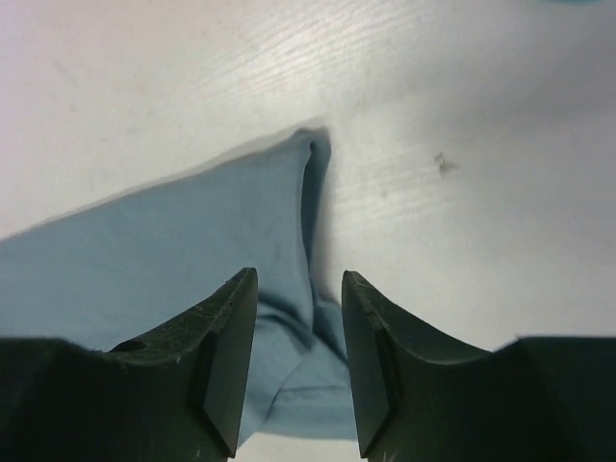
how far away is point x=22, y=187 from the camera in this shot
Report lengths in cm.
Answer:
32.9 cm
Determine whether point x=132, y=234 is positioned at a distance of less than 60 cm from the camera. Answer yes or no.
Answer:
Yes
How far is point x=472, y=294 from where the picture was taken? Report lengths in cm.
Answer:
23.2 cm
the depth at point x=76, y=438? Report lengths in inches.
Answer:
1.5 in
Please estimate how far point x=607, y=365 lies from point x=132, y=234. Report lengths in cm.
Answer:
32.5 cm
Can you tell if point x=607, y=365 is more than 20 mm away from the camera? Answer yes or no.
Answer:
Yes
